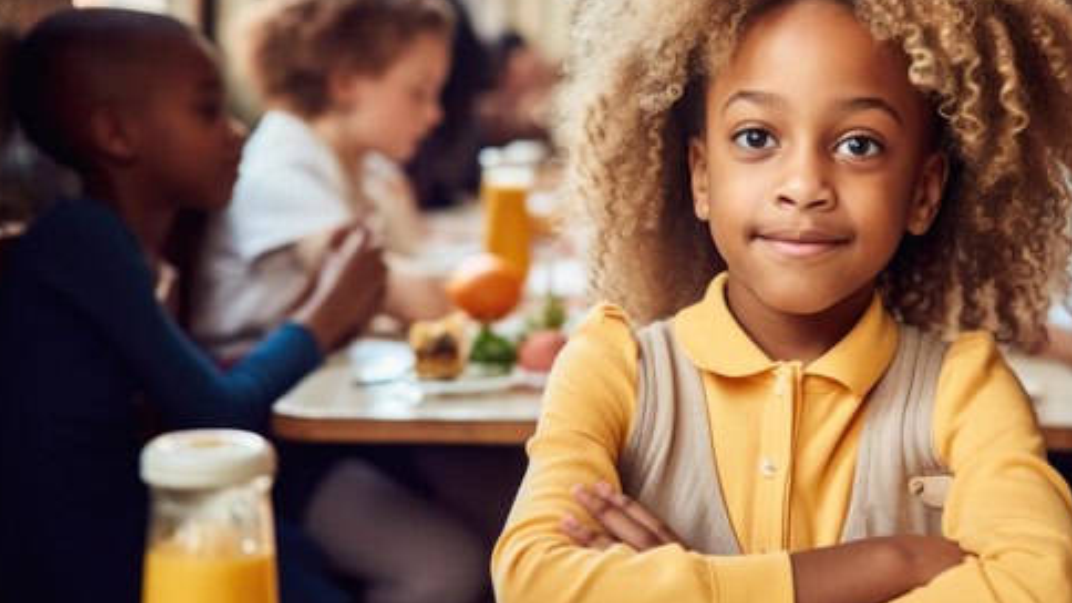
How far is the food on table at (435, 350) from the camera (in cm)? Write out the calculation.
Edge pixels: (448, 314), (448, 381)
Physical size ≈ 9.1 cm
Size in the image = 381 - 314 = 67 px
Focal length ≈ 1740 px
Distance = focal length * physical size / size in the image = 1740 * 9.1 / 67 = 236.3 cm
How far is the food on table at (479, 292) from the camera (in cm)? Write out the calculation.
Edge pixels: (460, 262), (511, 313)
Physical size ≈ 11.5 cm
Size in the image = sqrt((511 - 460)^2 + (313 - 262)^2) = 72 px
Distance = focal length * physical size / size in the image = 1740 * 11.5 / 72 = 277.9 cm
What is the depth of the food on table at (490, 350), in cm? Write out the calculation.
Edge pixels: (473, 342), (517, 357)
Physical size ≈ 6.5 cm
Size in the image = sqrt((517 - 473)^2 + (357 - 342)^2) = 46 px
Distance = focal length * physical size / size in the image = 1740 * 6.5 / 46 = 245.9 cm
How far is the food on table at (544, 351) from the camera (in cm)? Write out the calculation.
Edge pixels: (519, 345), (564, 345)
Physical size ≈ 6.1 cm
Size in the image = 564 - 519 = 45 px
Distance = focal length * physical size / size in the image = 1740 * 6.1 / 45 = 235.9 cm
